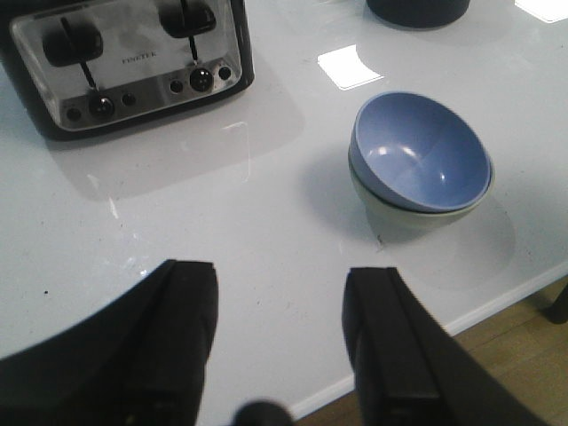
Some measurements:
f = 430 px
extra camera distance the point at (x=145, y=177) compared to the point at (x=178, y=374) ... 15.9 in
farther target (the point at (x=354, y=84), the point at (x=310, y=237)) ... the point at (x=354, y=84)
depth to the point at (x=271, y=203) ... 17.9 in
